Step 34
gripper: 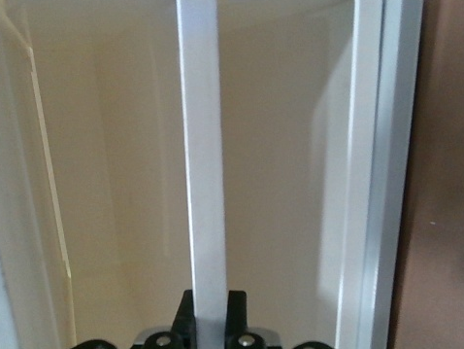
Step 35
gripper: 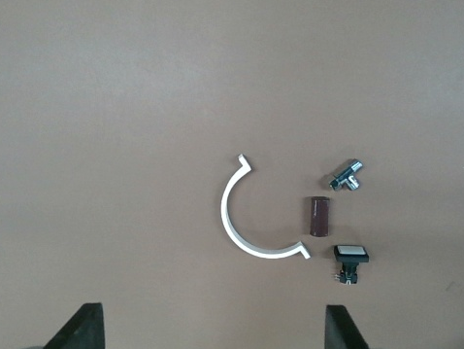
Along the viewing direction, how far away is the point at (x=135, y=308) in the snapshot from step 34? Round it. 0.40 m.
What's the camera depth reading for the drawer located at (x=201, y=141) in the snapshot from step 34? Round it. 0.11 m.
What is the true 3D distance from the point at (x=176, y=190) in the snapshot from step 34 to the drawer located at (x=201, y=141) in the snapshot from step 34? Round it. 0.10 m.
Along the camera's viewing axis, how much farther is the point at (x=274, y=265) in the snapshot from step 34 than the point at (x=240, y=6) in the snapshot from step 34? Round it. 0.06 m.
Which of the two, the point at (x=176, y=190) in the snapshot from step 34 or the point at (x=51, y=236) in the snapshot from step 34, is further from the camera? The point at (x=51, y=236) in the snapshot from step 34.
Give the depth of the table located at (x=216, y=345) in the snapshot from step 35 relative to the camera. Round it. 0.67 m.
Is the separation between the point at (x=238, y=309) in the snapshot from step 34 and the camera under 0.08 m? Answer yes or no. No.
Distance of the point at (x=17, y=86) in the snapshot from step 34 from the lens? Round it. 0.19 m.
